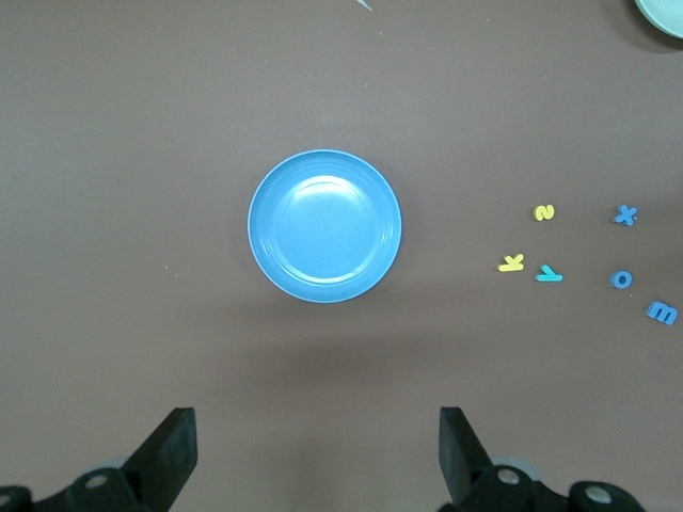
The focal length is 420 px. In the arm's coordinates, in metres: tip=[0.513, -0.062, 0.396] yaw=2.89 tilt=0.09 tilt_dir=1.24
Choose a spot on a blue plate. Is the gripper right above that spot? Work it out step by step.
Blue plate: pixel (323, 228)
Where the gripper would land: (339, 254)
Error right in the picture ≈ -0.019 m
Error up in the picture ≈ 0.035 m
Picture right, in the arm's axes = (cos(yaw), sin(yaw)) = (cos(2.89), sin(2.89)) = (-0.969, 0.249)
Picture up, in the arm's axes = (-sin(yaw), cos(yaw)) = (-0.249, -0.969)
Move = error right × picture right + error up × picture up = -0.019 × (-0.969, 0.249) + 0.035 × (-0.249, -0.969) = (0.010, -0.039) m
Target = tip + move = (0.513, -0.062) + (0.010, -0.039) = (0.523, -0.101) m
Length of the move = √(0.010² + (-0.039)²) = 0.040 m
Lined up (within 0.02 m)? 0.040 ≥ 0.02, so no
